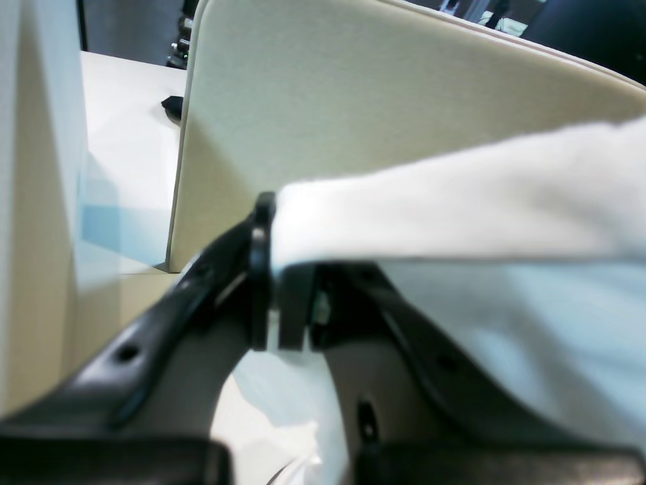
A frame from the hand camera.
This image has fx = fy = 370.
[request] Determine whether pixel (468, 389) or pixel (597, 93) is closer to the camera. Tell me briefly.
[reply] I'd say pixel (468, 389).
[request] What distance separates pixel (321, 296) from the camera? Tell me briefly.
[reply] It's roughly 10.0 cm from the lens.
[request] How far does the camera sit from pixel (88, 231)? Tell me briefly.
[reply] Estimated at 59.7 cm.
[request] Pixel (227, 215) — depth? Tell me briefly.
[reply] It's about 53.4 cm away.
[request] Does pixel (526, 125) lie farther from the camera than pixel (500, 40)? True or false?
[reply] true
